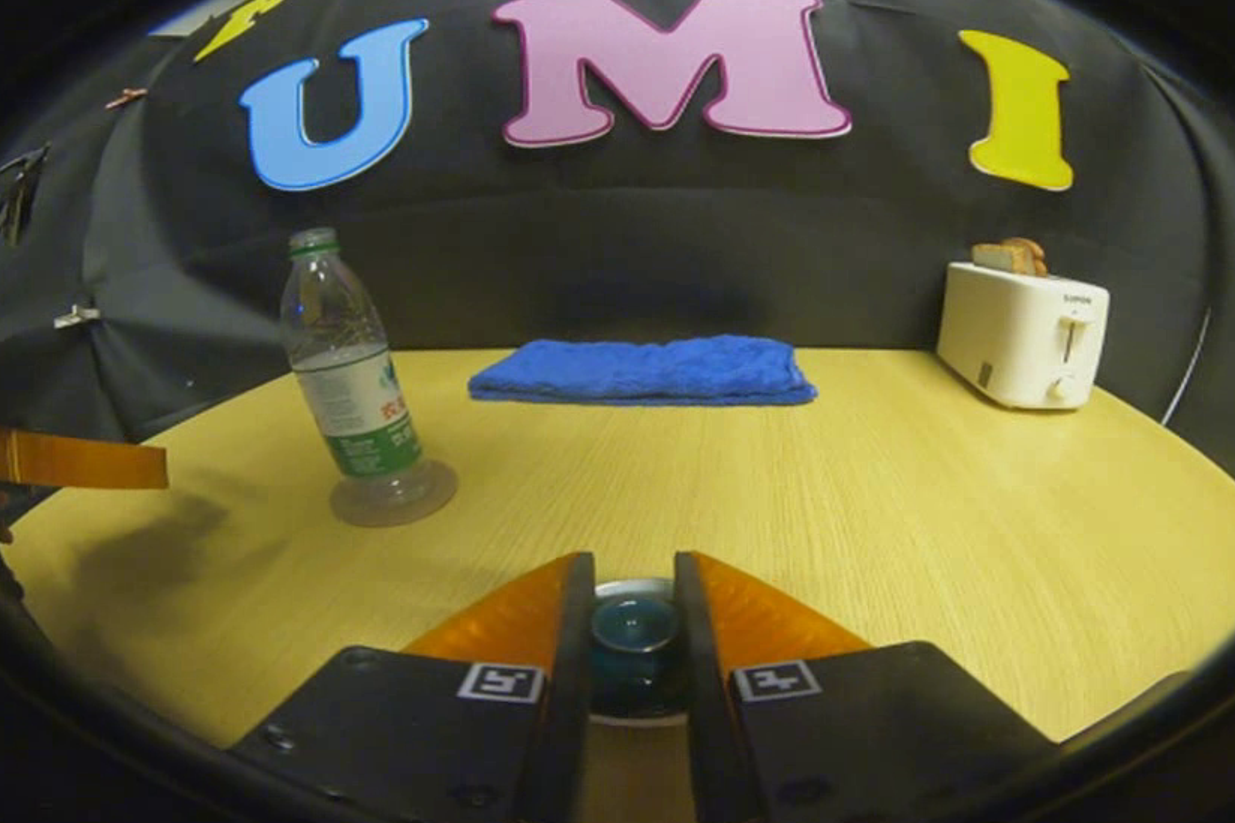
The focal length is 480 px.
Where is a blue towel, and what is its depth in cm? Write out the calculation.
Location: (718, 368)
Edge pixels: (486, 370), (798, 370)
Span in the image = 798 − 486 = 312 px
Real span ≈ 35.1 cm
Depth = focal length × real span ÷ span in the image = 480 × 35.1 ÷ 312 = 54.0 cm
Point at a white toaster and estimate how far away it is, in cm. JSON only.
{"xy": [1024, 323], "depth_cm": 34.6}
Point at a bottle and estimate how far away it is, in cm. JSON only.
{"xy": [397, 484], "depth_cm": 31.1}
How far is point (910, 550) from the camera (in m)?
0.233
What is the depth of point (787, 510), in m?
0.294
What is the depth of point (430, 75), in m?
0.450
